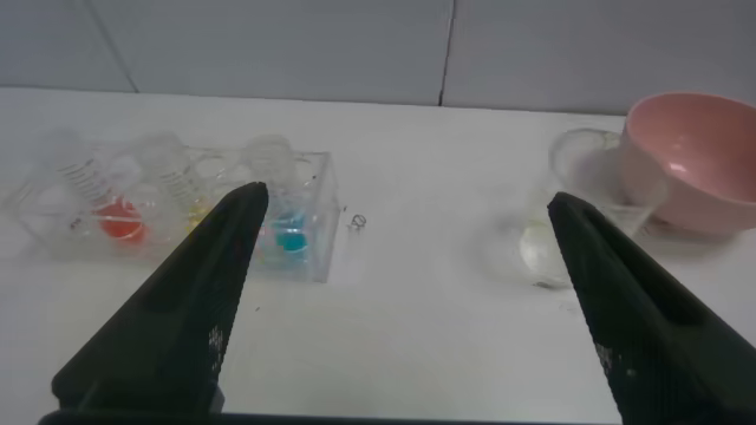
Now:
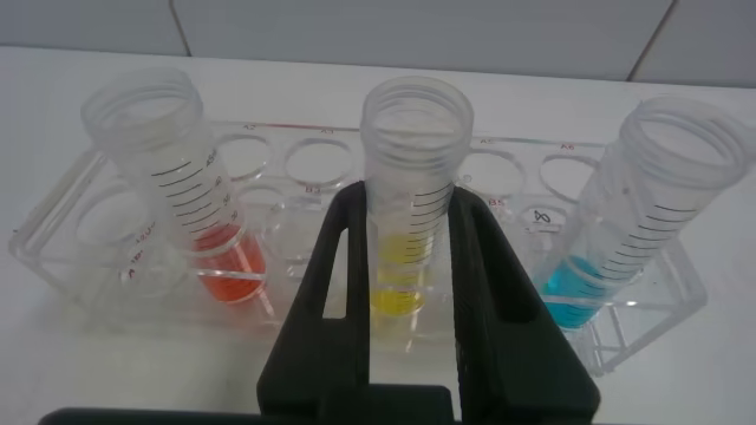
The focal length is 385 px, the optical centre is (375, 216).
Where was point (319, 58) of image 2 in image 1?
[225, 92]
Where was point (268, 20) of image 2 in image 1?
[186, 69]
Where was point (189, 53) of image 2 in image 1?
[137, 91]
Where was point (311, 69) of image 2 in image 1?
[219, 100]
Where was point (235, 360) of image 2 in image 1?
[128, 273]
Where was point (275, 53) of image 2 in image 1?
[195, 90]
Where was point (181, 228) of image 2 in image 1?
[80, 194]
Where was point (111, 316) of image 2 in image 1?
[65, 253]
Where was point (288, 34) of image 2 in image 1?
[201, 77]
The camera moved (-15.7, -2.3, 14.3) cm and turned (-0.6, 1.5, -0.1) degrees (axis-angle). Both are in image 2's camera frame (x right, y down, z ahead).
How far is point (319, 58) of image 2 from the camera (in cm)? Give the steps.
Same point in image 1: (225, 92)
Lens distortion: small
Corrected for the turn = (225, 92) rotated by (0.6, -1.5, 0.1) degrees = (213, 86)
Disparity in x = 213 - 319 = -106 px
Pixels from centre = 213 - 375 = -162 px
Depth = (focal length * move right - pixels from centre * move ahead) / disparity = (385 * (-15.7) - (-162) * 14.3) / (-106) = (-6044.5 - (-2316.6)) / (-106) = -3727.9 / (-106) = 35.2 cm
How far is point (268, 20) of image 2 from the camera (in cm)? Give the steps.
Same point in image 1: (186, 69)
Lens distortion: small
Corrected for the turn = (186, 69) rotated by (0.6, -1.5, 0.1) degrees = (173, 62)
Disparity in x = 173 - 268 = -95 px
Pixels from centre = 173 - 375 = -202 px
Depth = (focal length * move right - pixels from centre * move ahead) / disparity = (385 * (-15.7) - (-202) * 14.3) / (-95) = (-6044.5 - (-2888.6)) / (-95) = -3155.9 / (-95) = 33.2 cm
